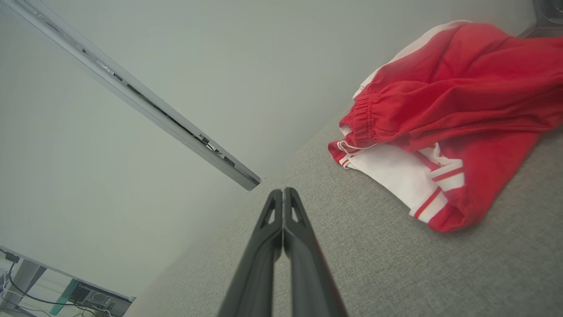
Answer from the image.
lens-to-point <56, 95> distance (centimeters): 57.9
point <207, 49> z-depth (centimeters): 56.0
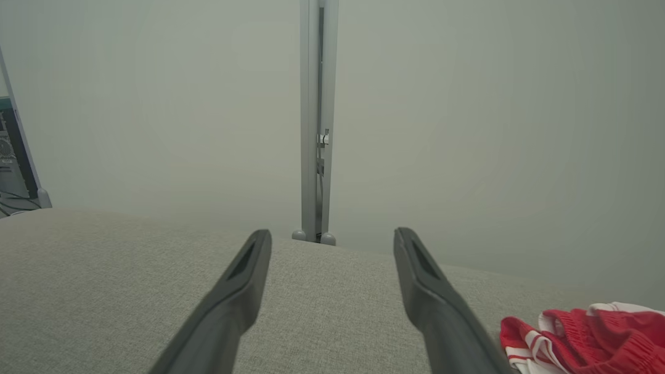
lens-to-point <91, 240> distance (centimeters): 45.3
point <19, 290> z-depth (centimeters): 32.1
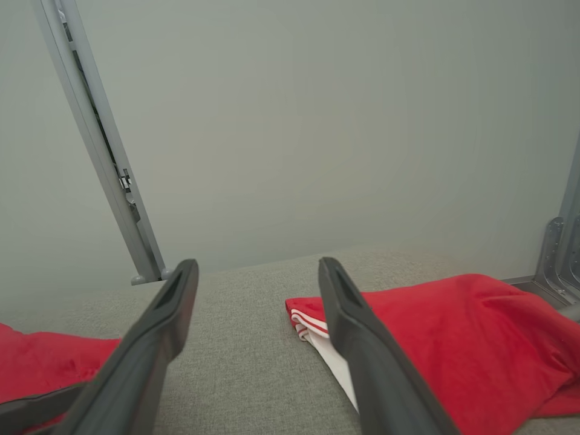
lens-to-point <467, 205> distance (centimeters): 69.7
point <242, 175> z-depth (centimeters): 63.7
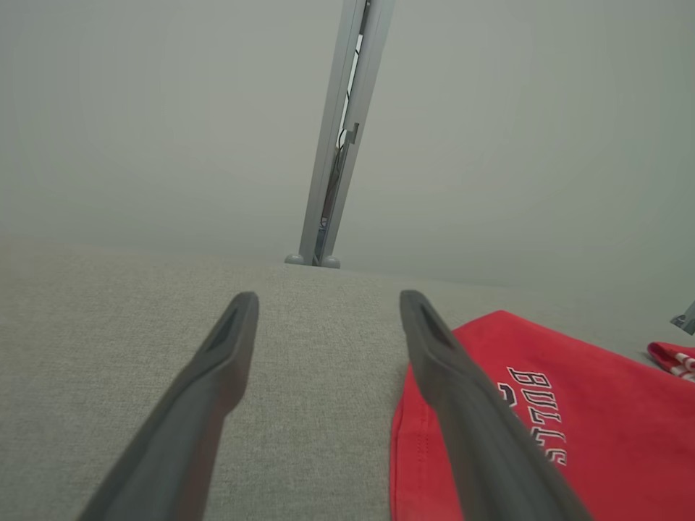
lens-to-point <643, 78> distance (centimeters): 63.3
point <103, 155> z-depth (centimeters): 54.3
